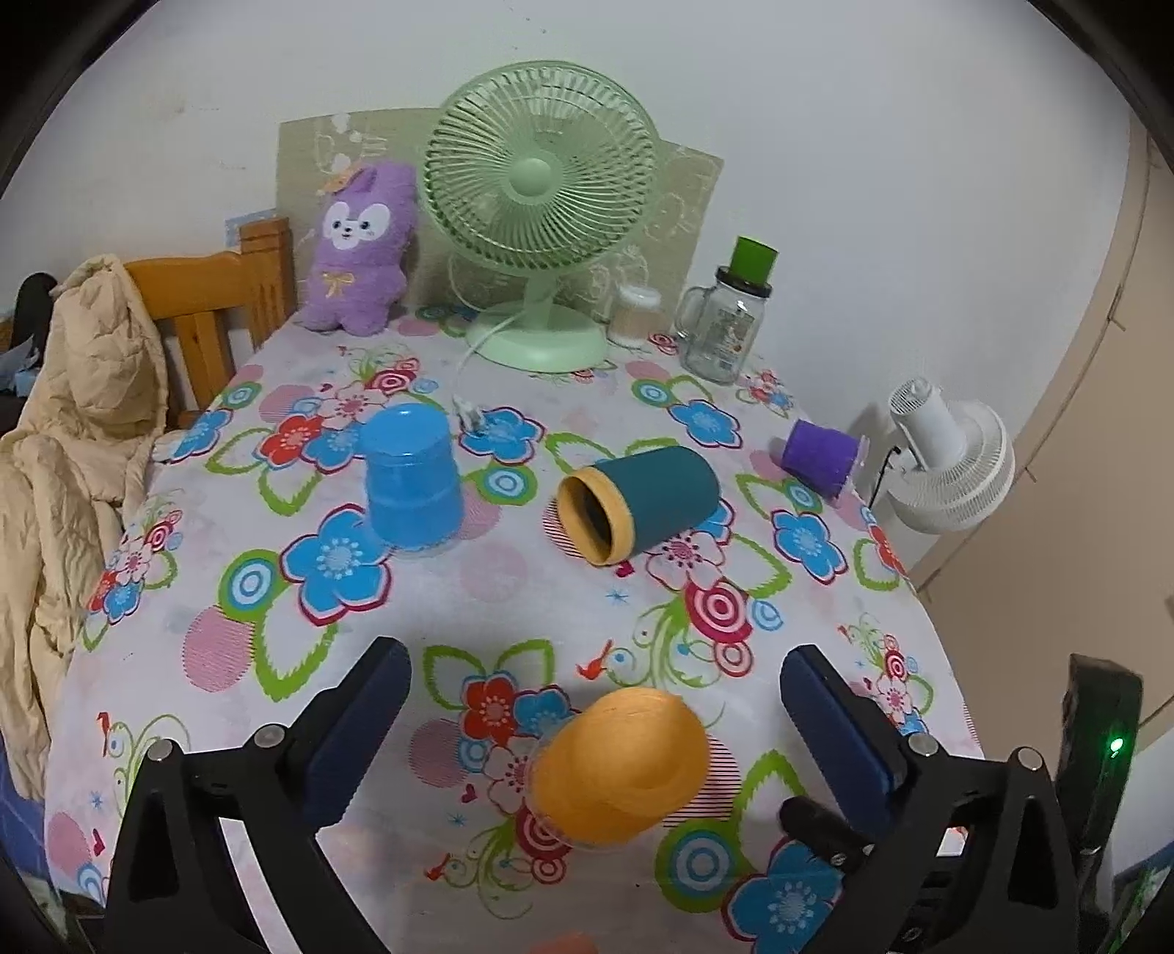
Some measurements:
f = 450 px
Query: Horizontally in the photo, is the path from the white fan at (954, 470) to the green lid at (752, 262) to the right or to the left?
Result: left
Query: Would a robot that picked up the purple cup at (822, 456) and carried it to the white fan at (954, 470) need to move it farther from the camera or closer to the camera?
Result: farther
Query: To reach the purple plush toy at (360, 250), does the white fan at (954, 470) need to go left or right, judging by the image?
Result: left
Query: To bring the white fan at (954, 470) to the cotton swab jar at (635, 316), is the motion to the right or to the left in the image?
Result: left
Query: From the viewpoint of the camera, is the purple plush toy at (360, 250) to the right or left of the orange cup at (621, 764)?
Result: left
